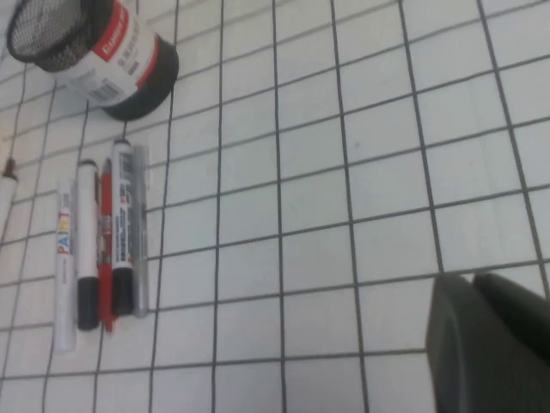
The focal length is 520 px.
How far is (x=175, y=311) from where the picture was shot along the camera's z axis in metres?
0.357

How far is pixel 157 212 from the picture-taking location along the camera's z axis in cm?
39.6

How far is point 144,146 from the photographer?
0.426m

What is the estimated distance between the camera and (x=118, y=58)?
0.394 m

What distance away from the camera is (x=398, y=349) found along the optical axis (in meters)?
0.279

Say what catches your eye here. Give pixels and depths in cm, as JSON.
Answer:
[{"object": "pen holder", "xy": [94, 47], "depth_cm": 37.7}]

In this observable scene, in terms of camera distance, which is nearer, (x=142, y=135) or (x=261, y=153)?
(x=261, y=153)

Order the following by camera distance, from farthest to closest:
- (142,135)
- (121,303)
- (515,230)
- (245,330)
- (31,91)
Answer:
(31,91) → (142,135) → (121,303) → (245,330) → (515,230)

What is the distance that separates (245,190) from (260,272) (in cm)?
6.3

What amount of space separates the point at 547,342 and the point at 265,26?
37.5 centimetres

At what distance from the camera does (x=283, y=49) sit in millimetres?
397

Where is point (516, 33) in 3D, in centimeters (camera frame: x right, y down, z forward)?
(14.8, -10.7, 31.2)

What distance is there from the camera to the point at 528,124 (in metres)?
0.289

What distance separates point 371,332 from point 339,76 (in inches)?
7.00

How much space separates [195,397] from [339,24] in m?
0.276

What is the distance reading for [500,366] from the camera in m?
0.078

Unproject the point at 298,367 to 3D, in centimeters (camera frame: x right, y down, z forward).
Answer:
(1.8, 9.0, 30.2)

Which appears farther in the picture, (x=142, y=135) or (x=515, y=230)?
(x=142, y=135)
